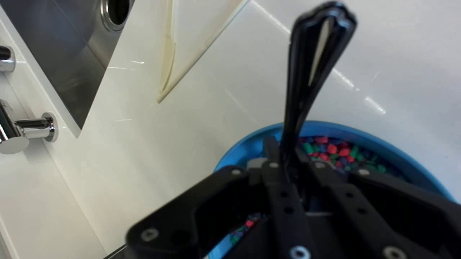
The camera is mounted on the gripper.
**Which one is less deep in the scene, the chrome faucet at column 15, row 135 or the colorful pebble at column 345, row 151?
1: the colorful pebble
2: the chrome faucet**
1

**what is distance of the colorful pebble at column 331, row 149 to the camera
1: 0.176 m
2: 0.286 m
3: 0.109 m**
1

